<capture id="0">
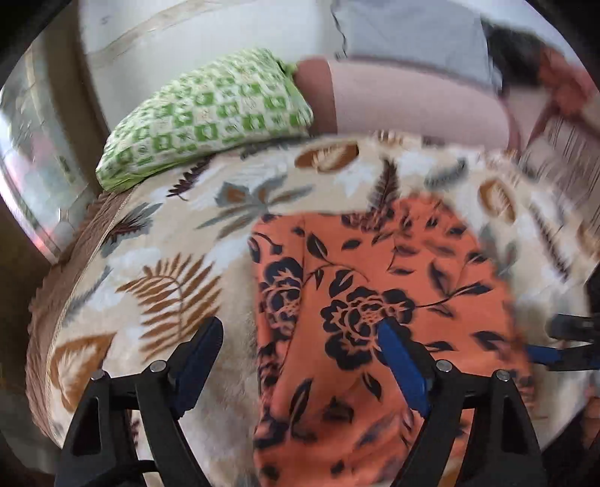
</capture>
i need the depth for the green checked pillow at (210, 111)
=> 37.1cm.
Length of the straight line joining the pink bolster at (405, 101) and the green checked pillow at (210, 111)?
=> 49.2cm.
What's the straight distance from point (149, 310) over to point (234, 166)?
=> 30.7cm.
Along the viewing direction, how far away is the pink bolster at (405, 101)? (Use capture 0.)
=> 46.7cm.
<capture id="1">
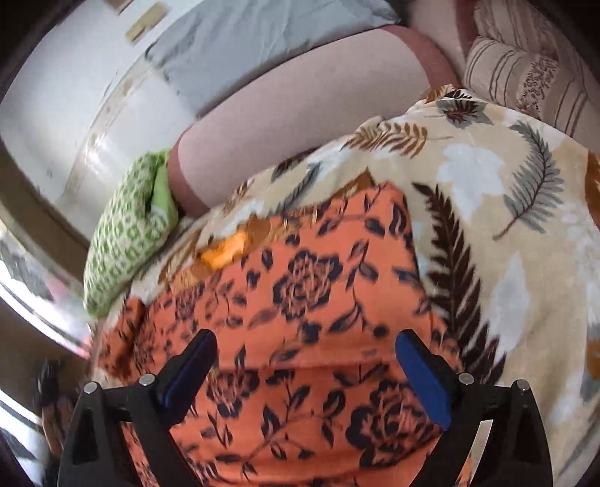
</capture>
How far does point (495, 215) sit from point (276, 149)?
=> 39.9cm.
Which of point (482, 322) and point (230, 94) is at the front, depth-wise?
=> Point (482, 322).
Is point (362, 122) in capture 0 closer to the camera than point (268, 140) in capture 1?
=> No.
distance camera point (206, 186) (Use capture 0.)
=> 38.4cm.
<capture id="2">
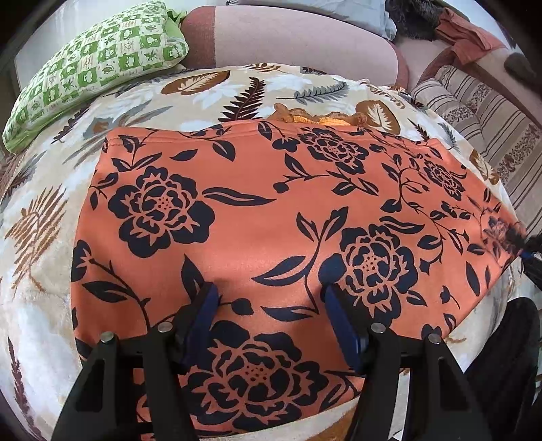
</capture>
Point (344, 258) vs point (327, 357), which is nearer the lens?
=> Point (327, 357).
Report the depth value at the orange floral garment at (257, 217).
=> 13.5cm.
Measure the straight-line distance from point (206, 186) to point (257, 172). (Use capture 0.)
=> 9.8cm.
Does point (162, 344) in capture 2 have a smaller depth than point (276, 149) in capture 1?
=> Yes.
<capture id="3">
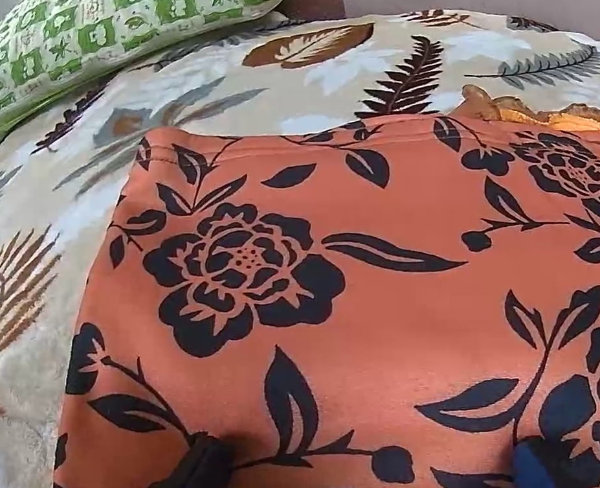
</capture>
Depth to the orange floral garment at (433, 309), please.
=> 12.2cm.
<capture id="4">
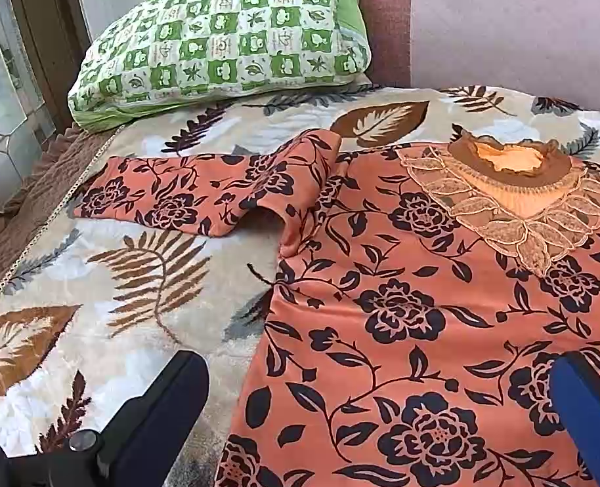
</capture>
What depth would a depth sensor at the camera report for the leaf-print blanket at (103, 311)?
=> 37.3cm.
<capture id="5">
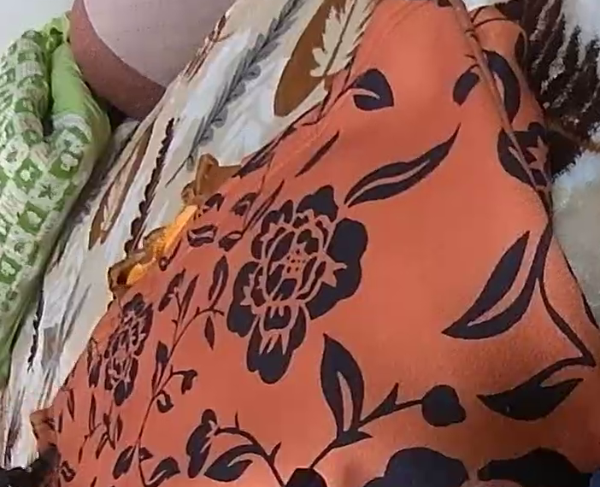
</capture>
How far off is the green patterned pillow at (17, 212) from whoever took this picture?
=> 62.9cm.
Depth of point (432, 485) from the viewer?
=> 11.0cm.
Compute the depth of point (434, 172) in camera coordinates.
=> 15.3cm.
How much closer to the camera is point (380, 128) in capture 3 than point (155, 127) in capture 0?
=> 14.5cm.
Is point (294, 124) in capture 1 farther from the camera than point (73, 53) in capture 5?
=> No.
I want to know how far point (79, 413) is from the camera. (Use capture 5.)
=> 33.8cm.
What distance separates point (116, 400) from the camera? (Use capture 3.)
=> 11.4cm.
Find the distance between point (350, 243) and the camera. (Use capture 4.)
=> 38.2cm.
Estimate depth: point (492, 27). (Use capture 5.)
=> 17.4cm.
